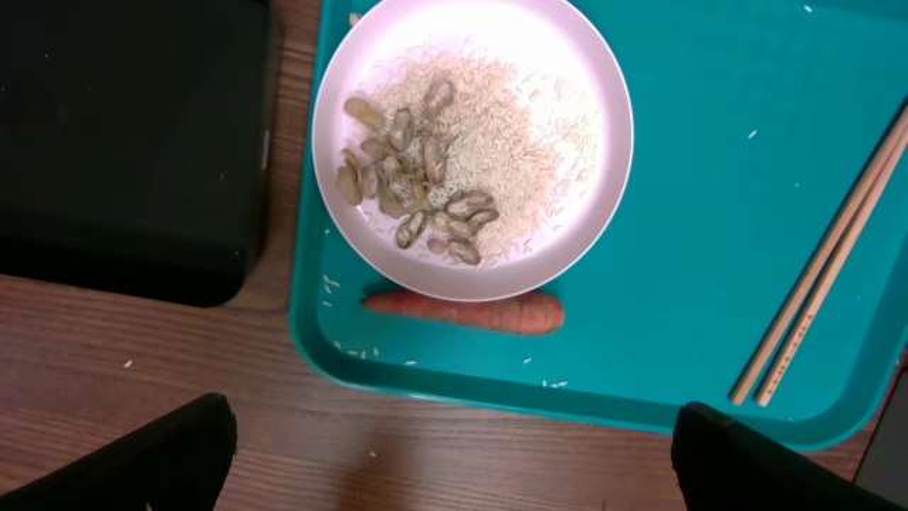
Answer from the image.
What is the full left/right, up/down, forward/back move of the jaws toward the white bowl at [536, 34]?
4.8 cm right, then 7.0 cm up, then 22.7 cm forward

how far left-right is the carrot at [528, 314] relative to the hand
4.6 cm right

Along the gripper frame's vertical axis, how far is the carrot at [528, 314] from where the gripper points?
8.7 cm down

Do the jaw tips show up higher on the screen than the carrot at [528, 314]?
no

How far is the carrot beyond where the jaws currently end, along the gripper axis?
17.3 cm

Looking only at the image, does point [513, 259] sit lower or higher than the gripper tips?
higher

